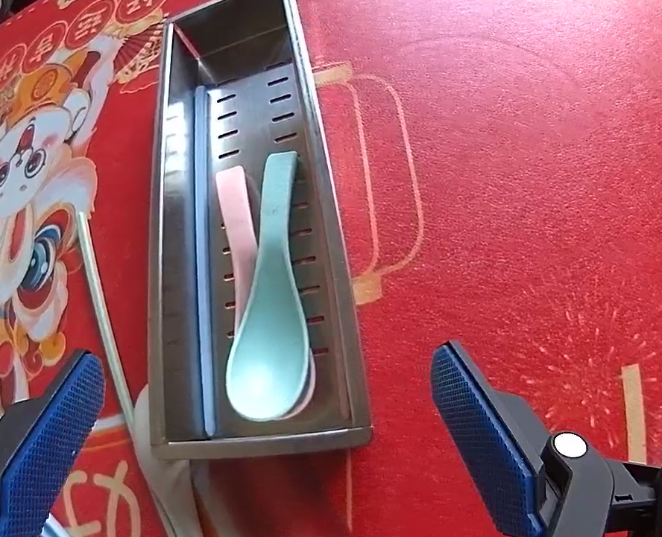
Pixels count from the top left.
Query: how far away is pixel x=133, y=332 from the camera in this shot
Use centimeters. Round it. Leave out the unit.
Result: 25
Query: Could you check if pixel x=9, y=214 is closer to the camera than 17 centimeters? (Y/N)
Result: N
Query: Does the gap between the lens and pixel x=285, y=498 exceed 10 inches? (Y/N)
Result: N
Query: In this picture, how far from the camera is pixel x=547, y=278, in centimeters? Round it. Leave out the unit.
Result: 20
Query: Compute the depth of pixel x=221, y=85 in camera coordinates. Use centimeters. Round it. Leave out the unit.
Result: 30
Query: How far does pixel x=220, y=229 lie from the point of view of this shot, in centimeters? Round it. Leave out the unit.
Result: 26
